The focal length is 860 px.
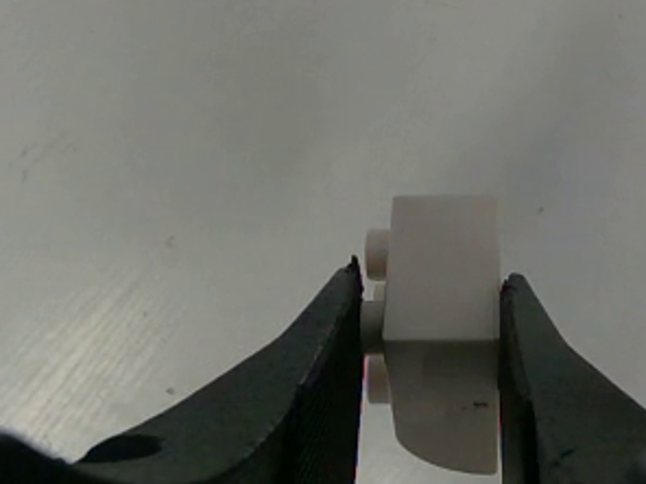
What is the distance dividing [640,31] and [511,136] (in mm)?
88

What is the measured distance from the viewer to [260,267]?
15.31 inches

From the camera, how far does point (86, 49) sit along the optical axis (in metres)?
0.388

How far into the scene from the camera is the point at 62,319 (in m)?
0.383

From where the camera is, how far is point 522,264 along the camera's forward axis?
1.299ft

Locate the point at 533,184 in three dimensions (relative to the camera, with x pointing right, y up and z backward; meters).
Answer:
(0.100, 0.027, -0.398)

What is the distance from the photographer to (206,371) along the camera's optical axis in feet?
1.265

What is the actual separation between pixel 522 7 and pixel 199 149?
0.167 meters

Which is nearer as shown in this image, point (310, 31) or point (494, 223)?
point (494, 223)

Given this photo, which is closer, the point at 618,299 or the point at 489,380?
the point at 489,380

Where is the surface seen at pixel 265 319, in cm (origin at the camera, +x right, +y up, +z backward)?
(-2.4, -3.4, -38.8)

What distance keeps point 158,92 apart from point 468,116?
14.0 cm

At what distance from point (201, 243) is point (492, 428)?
0.815ft

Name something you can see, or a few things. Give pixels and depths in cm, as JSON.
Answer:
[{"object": "white brick", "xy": [444, 345], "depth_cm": 13.9}]

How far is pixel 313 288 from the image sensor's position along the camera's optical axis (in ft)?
1.276

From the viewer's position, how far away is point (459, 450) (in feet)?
0.533

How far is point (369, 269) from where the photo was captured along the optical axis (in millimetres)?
151

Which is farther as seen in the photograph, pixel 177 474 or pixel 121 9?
pixel 121 9
